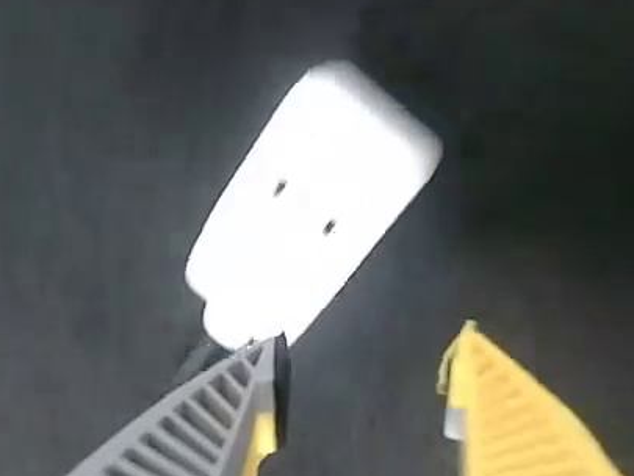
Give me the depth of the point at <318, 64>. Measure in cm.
15.3 cm

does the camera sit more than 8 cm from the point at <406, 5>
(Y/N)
Y

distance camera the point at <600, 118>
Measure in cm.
14.0 cm

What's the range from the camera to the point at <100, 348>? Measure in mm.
185 mm

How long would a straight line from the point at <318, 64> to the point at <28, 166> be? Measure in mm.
79 mm

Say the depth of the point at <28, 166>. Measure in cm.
17.9 cm

